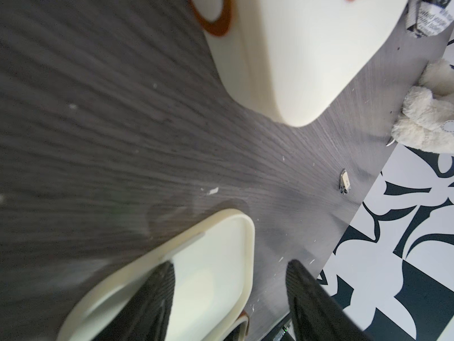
Q: how far are the fingertips from the lid @ 208,251 in inches? Just the number.
Answer: 0.7
